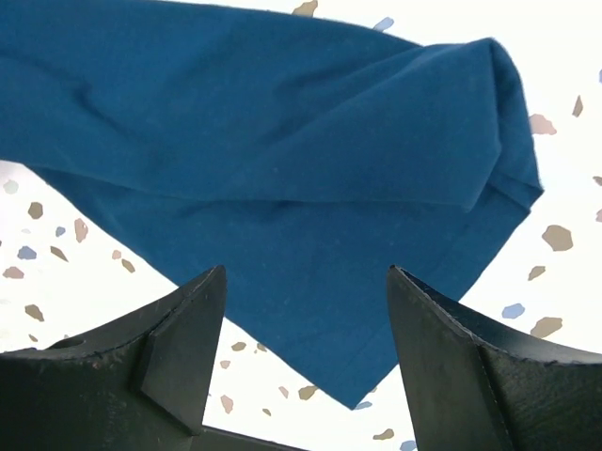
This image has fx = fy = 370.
(1) Which one is deeper in the image, point (30, 310) or point (356, 211)? Answer in JSON.
Solution: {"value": "point (30, 310)"}
(2) Say which is more distant from the camera: point (257, 334) or point (215, 81). Answer in JSON.
Solution: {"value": "point (257, 334)"}
(3) how far away is point (215, 81) from point (581, 67)
Give it in metres. Answer in JSON.
Solution: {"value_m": 0.213}
